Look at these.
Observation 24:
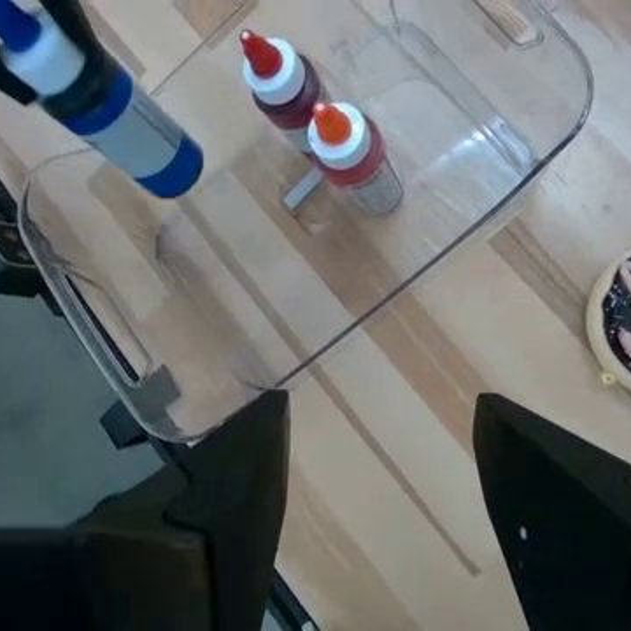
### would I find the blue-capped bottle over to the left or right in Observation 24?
Left.

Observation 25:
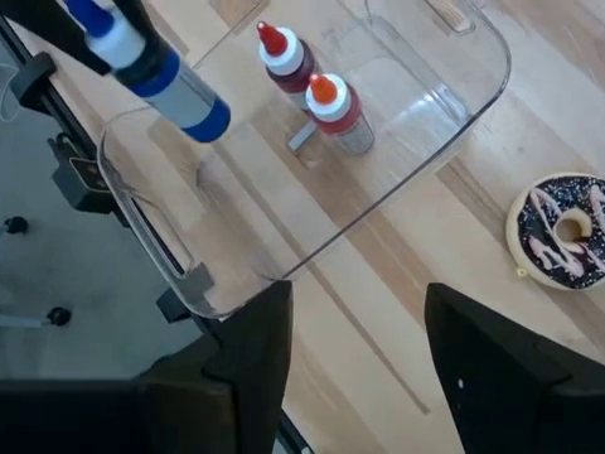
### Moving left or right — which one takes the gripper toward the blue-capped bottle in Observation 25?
Left.

